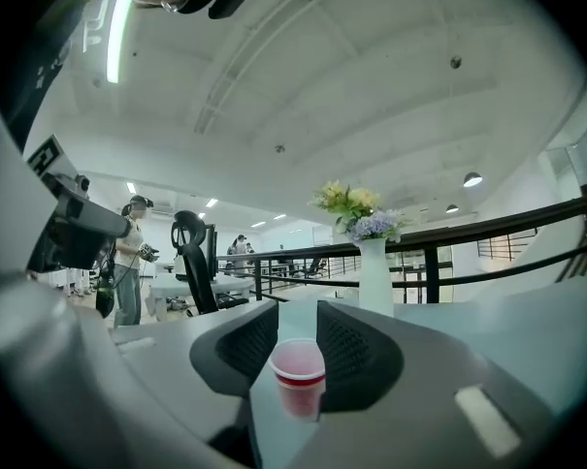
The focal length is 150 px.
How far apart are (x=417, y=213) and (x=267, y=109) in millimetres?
6082

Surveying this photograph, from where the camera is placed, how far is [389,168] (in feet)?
11.969

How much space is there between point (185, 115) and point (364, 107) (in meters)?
3.336

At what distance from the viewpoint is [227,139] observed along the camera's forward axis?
8.980 feet

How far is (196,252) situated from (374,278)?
22.55 inches

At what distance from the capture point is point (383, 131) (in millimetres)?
2609

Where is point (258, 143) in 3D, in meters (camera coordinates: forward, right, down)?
(3.057, -0.829, -2.106)

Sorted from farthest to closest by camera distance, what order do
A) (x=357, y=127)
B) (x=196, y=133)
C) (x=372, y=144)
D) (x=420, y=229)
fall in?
(x=420, y=229)
(x=372, y=144)
(x=357, y=127)
(x=196, y=133)

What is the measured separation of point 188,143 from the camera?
7.374 ft

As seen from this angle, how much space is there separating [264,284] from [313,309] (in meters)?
3.229

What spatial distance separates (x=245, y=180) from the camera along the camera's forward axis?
3255mm

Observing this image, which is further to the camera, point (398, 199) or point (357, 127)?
point (398, 199)

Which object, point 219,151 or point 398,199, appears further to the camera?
point 398,199

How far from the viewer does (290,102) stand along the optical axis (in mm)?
2098

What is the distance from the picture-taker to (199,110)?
1.824 m

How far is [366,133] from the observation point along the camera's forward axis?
2.754 m

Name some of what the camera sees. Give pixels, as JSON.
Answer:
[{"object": "railing", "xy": [492, 241]}]

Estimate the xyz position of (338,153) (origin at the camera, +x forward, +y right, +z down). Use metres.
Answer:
(3.466, 1.163, -2.137)
